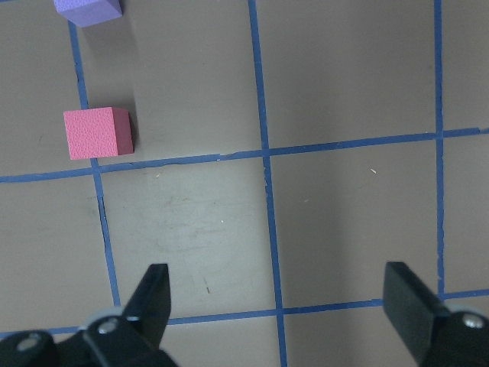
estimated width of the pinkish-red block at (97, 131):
7.8cm
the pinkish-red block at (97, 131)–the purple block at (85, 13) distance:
14.5cm
